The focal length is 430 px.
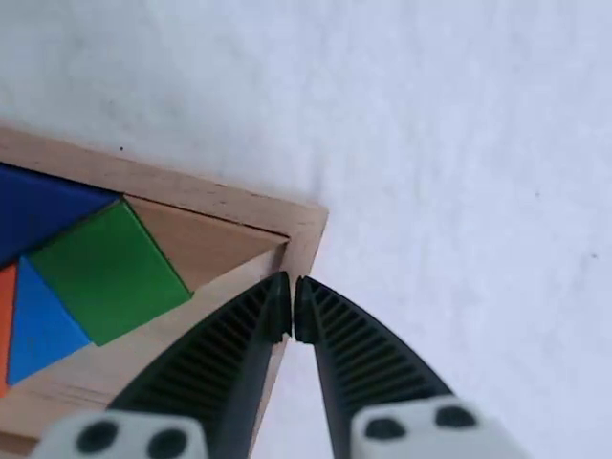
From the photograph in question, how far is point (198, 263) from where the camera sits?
0.141 m

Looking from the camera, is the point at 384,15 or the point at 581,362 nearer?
the point at 384,15

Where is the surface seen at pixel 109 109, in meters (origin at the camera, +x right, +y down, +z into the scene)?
(-0.057, -0.034, 0.130)

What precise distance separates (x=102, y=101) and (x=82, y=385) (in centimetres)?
10.0

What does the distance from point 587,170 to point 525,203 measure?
2.0 cm

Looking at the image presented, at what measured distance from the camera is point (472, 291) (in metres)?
0.146

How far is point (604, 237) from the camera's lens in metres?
0.140

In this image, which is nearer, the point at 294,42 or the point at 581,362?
the point at 294,42

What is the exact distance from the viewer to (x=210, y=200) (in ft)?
0.439

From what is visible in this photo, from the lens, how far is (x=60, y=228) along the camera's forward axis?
133 millimetres

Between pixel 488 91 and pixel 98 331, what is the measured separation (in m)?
0.144

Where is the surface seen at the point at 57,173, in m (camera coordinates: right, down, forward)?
(-0.072, -0.015, 0.130)

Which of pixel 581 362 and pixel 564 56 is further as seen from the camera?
pixel 581 362

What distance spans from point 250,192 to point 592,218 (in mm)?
109

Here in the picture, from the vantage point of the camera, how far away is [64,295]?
0.140 m

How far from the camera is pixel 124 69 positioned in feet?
0.416

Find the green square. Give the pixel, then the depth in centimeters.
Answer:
[110,269], 13.8 centimeters

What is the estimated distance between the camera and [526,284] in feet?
0.477
